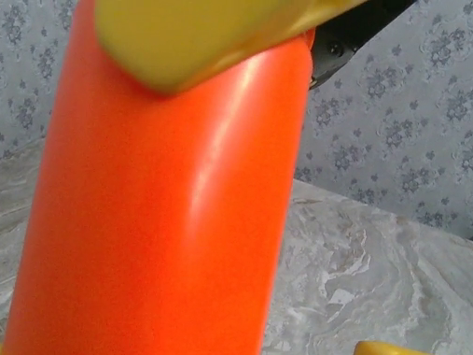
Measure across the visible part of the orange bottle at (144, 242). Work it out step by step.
True size ≈ 4.4 cm
Opposite edges: (29, 220), (274, 267)
Apparent size = √((274 - 29)² + (267 - 220)²) = 249 px
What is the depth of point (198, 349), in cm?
5.9
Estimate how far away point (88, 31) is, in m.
0.06
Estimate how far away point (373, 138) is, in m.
0.59
